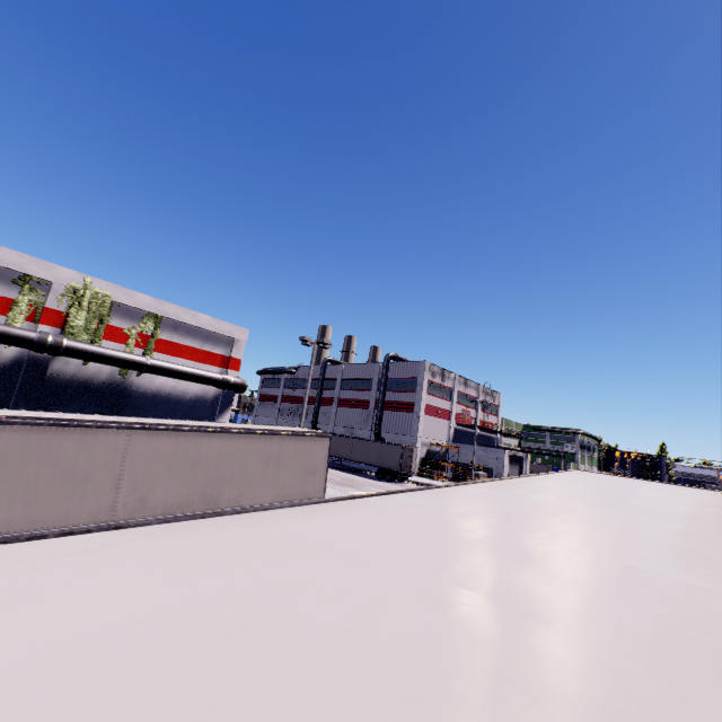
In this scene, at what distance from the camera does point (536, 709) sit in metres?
1.05

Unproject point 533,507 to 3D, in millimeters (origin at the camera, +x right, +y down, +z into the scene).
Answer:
(1896, 1610, 3979)

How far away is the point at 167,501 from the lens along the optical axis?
10.9m

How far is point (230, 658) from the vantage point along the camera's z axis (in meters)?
1.14

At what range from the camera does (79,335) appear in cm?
2097

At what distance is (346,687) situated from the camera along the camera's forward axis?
1.06 meters

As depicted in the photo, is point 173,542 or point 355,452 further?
point 355,452

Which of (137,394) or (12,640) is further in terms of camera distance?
(137,394)

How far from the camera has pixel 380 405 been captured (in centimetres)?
4953

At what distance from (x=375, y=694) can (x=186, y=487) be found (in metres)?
12.0

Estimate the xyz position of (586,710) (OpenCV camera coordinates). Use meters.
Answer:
(0.66, 1.03, 1.07)

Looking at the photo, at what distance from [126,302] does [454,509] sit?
2519 cm

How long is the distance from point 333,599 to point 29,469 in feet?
35.3

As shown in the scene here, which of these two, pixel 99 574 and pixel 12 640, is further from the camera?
pixel 99 574

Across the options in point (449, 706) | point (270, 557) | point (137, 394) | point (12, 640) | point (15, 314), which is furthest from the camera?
point (137, 394)

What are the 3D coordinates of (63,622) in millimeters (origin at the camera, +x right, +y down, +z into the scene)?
(-1012, 889, 1229)

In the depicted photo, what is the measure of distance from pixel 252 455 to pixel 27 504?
592cm

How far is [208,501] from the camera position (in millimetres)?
11750

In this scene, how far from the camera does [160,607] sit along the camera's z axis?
1373 mm

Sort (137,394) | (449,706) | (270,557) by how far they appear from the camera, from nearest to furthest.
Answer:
(449,706) < (270,557) < (137,394)

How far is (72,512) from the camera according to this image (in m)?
9.27

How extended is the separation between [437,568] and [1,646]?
70.6 inches

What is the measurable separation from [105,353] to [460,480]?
138ft
